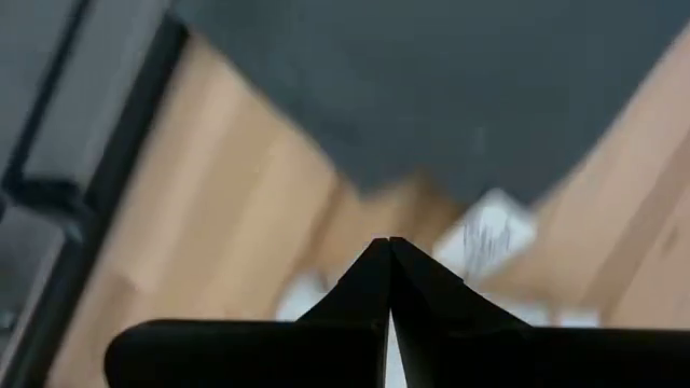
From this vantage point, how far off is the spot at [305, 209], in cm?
I'd say 23.0 cm.

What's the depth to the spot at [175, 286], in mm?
About 251 mm from the camera.

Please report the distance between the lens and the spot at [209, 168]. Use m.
0.246 m, roughly.

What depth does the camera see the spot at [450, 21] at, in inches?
Depth: 8.3 in.

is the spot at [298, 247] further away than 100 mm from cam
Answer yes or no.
yes

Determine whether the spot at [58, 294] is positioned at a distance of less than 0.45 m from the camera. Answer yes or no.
yes

